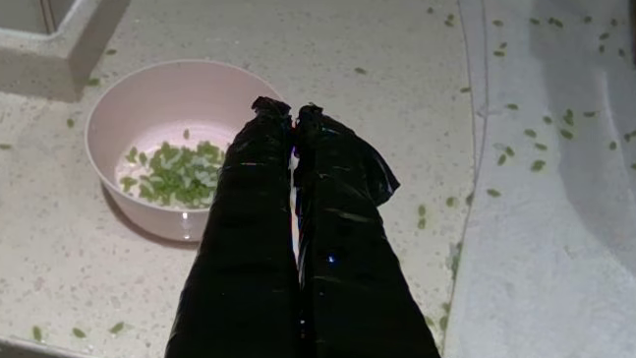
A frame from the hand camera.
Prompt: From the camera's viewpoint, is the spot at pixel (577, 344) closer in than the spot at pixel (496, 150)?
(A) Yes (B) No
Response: (A) Yes

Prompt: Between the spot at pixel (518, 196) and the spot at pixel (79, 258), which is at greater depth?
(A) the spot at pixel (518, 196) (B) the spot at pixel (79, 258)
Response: (A) the spot at pixel (518, 196)

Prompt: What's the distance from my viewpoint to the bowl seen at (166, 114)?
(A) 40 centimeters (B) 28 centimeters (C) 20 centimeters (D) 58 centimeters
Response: (A) 40 centimeters

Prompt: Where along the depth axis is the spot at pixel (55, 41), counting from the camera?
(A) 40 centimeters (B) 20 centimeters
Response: (A) 40 centimeters

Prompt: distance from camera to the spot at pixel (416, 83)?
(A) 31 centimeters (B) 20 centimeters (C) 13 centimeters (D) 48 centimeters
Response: (D) 48 centimeters

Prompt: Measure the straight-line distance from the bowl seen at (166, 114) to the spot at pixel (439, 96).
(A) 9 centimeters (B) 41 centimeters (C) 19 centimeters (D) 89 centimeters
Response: (C) 19 centimeters

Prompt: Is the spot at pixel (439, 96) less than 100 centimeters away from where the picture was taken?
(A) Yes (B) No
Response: (A) Yes

